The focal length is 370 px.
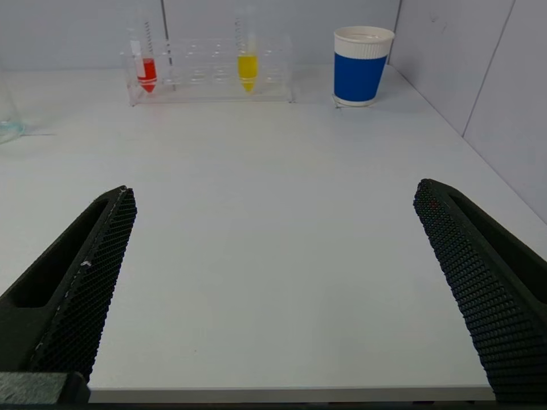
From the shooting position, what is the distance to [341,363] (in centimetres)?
22.7

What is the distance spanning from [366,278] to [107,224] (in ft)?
0.724

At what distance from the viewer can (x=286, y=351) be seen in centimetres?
23.2

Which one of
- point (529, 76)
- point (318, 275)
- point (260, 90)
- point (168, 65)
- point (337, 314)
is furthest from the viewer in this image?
point (168, 65)

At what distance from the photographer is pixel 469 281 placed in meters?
0.097

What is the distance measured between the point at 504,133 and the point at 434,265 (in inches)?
7.58

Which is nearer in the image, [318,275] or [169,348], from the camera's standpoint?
[169,348]

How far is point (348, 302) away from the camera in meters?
0.263

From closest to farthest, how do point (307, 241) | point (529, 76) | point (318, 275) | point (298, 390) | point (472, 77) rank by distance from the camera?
point (298, 390), point (318, 275), point (307, 241), point (529, 76), point (472, 77)

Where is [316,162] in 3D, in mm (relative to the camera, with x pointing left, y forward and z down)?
(-46, 414, -47)

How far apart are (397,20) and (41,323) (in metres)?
0.724

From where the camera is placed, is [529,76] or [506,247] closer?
[506,247]

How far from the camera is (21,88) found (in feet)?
1.920

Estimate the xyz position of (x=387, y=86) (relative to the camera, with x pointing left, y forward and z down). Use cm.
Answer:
(-17.7, 59.6, -18.5)

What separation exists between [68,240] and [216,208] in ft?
0.824

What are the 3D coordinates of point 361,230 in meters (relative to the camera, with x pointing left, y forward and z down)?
(-0.075, 0.325, 0.022)

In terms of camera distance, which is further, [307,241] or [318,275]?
[307,241]

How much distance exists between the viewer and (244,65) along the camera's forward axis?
516 mm

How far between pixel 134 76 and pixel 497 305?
21.46 inches

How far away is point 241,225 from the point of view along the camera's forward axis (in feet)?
1.071

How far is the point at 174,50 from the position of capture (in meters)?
0.654

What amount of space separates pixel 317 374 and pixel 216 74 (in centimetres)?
51.6

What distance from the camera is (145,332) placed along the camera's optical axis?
0.238 metres
